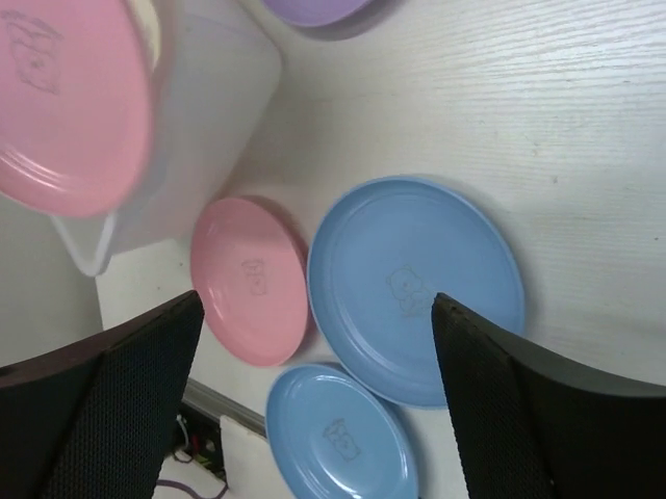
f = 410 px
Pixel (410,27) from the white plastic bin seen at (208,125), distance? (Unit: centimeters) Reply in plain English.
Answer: The estimated distance from the white plastic bin seen at (208,125) to pixel (410,27) is 18.8 cm.
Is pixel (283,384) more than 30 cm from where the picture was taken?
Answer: yes
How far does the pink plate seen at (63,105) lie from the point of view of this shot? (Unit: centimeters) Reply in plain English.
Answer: The estimated depth of the pink plate seen at (63,105) from the camera is 26.6 cm.
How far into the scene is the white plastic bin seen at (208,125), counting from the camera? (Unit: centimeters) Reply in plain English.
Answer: The range from the camera to the white plastic bin seen at (208,125) is 36.2 cm.
